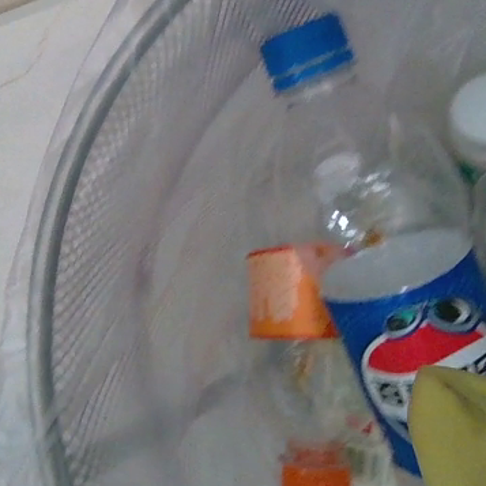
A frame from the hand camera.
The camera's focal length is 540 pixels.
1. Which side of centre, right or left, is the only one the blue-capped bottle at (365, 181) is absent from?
left
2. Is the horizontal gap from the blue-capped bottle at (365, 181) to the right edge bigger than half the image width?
no
